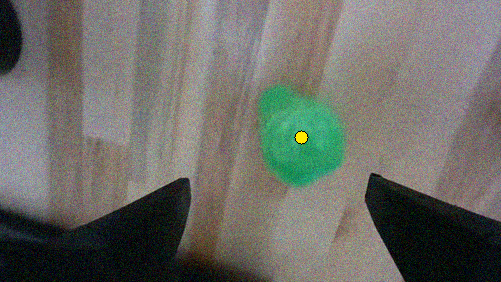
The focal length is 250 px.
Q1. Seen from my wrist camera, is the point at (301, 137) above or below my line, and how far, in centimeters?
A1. up 1.3 centimeters

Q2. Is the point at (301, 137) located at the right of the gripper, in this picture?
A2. yep

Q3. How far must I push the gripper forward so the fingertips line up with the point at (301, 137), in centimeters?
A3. about 3.1 centimeters

